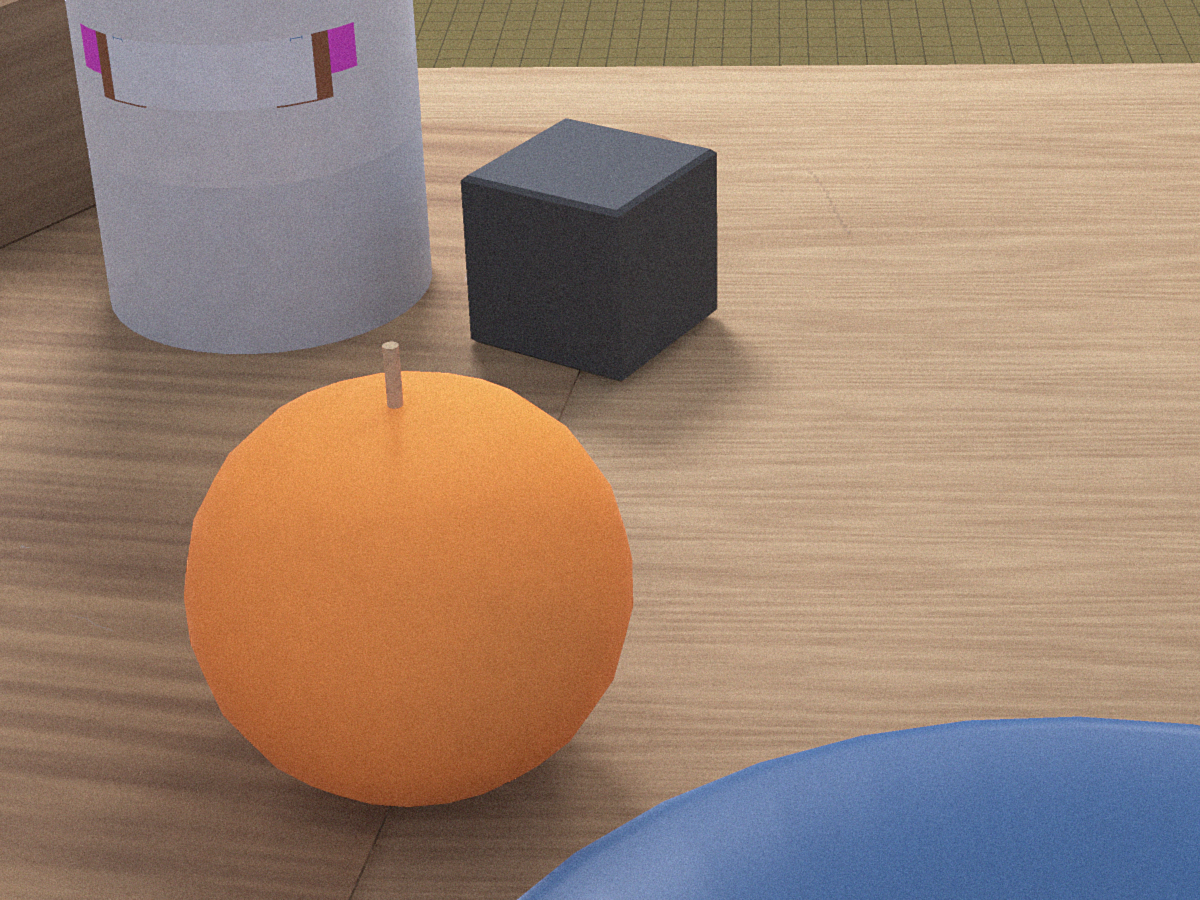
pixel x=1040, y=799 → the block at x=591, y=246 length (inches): 7
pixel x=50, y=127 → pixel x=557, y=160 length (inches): 6
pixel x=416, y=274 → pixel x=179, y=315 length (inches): 2
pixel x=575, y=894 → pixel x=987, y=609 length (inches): 5
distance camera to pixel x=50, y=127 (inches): 22
